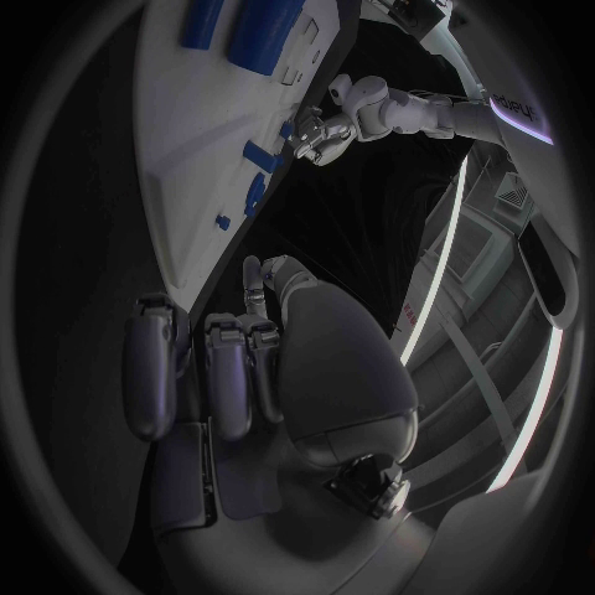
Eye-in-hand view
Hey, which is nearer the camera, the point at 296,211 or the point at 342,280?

the point at 296,211

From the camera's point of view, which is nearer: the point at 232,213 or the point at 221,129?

the point at 221,129

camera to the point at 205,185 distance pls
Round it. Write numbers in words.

eleven centimetres

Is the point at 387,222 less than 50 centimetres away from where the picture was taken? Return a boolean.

false

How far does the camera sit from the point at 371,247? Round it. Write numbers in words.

one hundred centimetres

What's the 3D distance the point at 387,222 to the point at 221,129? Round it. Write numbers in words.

one hundred seventeen centimetres

